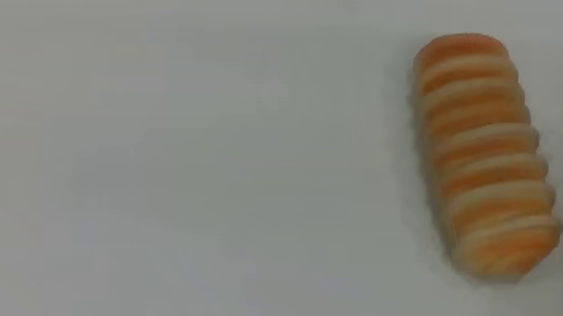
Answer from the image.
Prompt: The bread: how wide in mm? Just the number.
Response: 62

Prompt: what depth is the bread at
In mm, please. Just the number.
Response: 510

